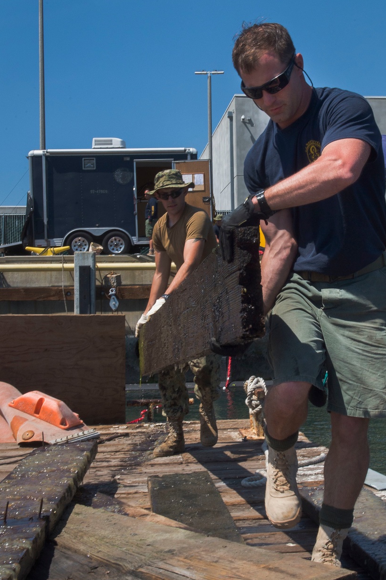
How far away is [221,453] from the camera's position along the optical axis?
4.16 metres

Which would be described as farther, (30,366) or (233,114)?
(233,114)

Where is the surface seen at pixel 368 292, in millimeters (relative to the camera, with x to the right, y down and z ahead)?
(598, 10, 2118)

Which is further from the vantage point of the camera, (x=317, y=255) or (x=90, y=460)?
(x=90, y=460)

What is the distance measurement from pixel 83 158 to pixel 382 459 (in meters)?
12.6

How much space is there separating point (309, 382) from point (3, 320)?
403 centimetres

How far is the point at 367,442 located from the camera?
2.10 metres

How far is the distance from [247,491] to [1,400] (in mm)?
2372

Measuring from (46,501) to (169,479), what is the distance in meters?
1.19

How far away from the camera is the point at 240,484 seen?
3.35 meters

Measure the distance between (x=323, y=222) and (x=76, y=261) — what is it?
22.6 ft

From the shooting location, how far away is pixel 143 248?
54.4 ft

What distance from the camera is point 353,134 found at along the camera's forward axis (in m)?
2.02

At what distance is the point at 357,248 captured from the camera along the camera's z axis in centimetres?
214

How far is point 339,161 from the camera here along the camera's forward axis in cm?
197

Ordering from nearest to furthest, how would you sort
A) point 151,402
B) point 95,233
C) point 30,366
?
1. point 30,366
2. point 151,402
3. point 95,233

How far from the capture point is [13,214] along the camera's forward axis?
2322cm

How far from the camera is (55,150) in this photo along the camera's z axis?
16.3 meters

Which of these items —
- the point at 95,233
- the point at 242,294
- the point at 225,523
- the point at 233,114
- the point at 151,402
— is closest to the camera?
the point at 242,294

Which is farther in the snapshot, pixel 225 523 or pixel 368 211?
pixel 225 523

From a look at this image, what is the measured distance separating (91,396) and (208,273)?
132 inches

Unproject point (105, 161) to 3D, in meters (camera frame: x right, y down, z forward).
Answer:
(-2.26, -3.32, 16.30)

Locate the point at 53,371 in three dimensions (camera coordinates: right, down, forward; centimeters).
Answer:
(-123, 72, 553)
